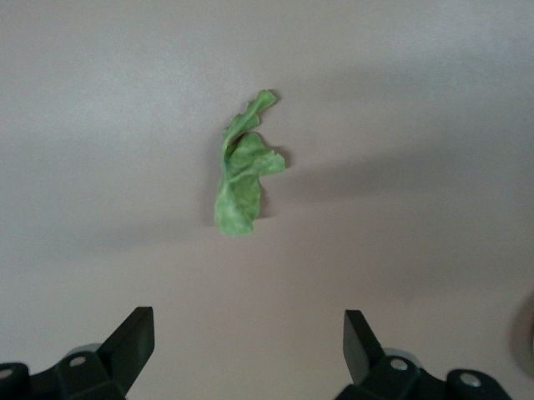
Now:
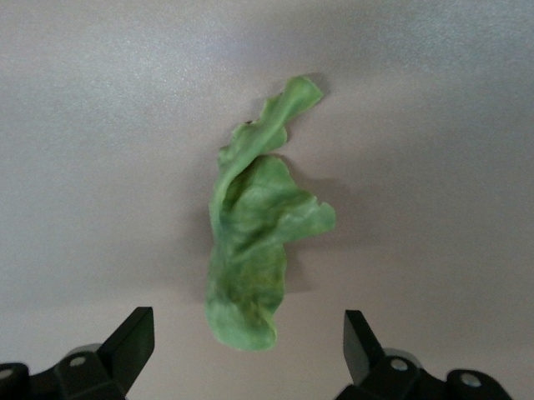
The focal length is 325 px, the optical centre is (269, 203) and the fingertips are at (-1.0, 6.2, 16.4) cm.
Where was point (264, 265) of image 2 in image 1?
[247, 187]
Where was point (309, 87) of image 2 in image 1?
[268, 94]
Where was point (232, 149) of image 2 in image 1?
[230, 127]
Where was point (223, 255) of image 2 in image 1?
[225, 178]
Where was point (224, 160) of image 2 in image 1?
[225, 133]
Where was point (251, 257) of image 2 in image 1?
[240, 180]
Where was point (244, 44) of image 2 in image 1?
[237, 74]
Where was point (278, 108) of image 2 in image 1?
[253, 105]
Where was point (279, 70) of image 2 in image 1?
[255, 87]
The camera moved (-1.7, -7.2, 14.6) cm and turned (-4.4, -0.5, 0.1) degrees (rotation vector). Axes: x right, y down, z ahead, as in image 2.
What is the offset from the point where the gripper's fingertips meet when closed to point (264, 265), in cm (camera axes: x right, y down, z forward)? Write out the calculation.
In image 1: (247, 187)
Lens distortion: small
Corrected for the turn = (247, 187) rotated by (4.4, 0.5, -0.1) degrees = (250, 162)
Shift in y = 162 - 265 = -103 px
Pixels from centre = 162 - 203 = -41 px
Depth = (focal length * move down - pixels from centre * move ahead) / shift = (325 * (-7.2) - (-41) * 14.6) / (-103) = (-2340 - (-598.6)) / (-103) = -1741.4 / (-103) = 16.9 cm
Right of the camera = (x - centre x) * depth / focal length = (264 - 269) * 16.9 / 325 = -0.3 cm
Down from the camera = (y - centre y) * depth / focal length = (265 - 203) * 16.9 / 325 = 3.2 cm
From the fingertips = (right, down, depth) - fingertips = (-0.3, 3.2, 16.9) - (-1.0, 6.2, 16.4) = (0.7, -3.0, 0.5) cm
Is that point where the fingertips would close? no
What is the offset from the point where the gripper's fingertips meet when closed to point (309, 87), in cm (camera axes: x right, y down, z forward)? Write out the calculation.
In image 1: (268, 94)
Lens distortion: small
Corrected for the turn = (268, 94) rotated by (4.4, 0.5, -0.1) degrees = (271, 65)
Shift in x = 271 - 309 = -38 px
Pixels from centre = 271 - 269 = 2 px
Depth = (focal length * move right - pixels from centre * move ahead) / shift = (325 * (-1.7) - 2 * 14.6) / (-38) = (-552.5 - 29.2) / (-38) = -581.7 / (-38) = 15.3 cm
Right of the camera = (x - centre x) * depth / focal length = (309 - 269) * 15.3 / 325 = 1.9 cm
Down from the camera = (y - centre y) * depth / focal length = (87 - 203) * 15.3 / 325 = -5.5 cm
From the fingertips = (right, down, depth) - fingertips = (1.9, -5.5, 15.3) - (-1.0, 6.2, 16.4) = (2.9, -11.7, -1.1) cm
Is that point where the fingertips would close? no
